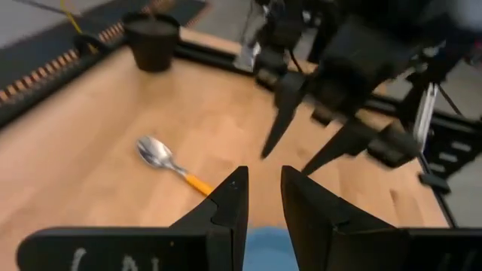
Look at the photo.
Operator: How far left or right should I steer the arm to line up with the spoon at [156, 154], in m? Round it.
Robot: left 0.14
Operator: How far away does the spoon at [156, 154] sit from the point where this was shot, in m? Round it. Leave out the unit.
Robot: 0.37
